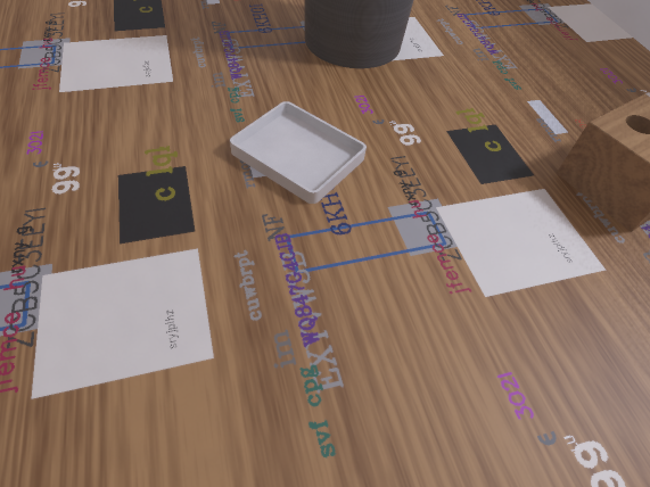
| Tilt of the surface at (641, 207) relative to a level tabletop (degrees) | 90 |
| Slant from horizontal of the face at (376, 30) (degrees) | 87 |
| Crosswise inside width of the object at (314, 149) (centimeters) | 6.1 |
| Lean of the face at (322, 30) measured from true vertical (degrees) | 3 |
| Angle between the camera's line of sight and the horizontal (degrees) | 53 |
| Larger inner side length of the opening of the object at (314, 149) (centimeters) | 7.6 |
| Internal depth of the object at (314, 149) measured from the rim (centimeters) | 0.9 |
